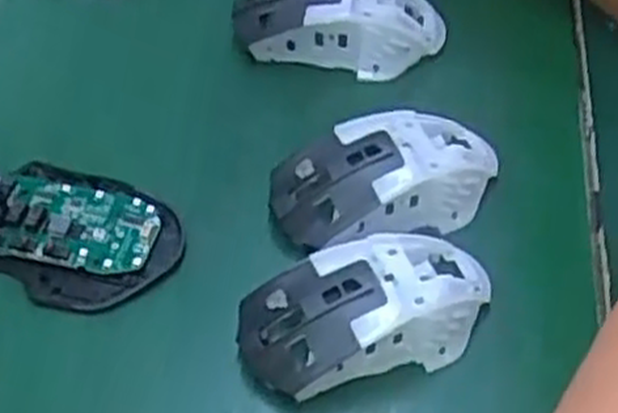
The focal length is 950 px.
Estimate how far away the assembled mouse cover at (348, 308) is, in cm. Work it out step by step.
Edge pixels: (236, 340), (490, 281)
True size ≈ 11.7 cm
Size in pixels = √((490 − 236)² + (340 − 281)²) = 261 px
Distance from the camera = focal length × true size / size in pixels = 950 × 11.7 / 261 = 42.6 cm
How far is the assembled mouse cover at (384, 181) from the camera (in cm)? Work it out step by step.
Edge pixels: (270, 193), (499, 164)
True size ≈ 11.4 cm
Size in pixels = √((499 − 270)² + (193 − 164)²) = 231 px
Distance from the camera = focal length × true size / size in pixels = 950 × 11.4 / 231 = 46.9 cm
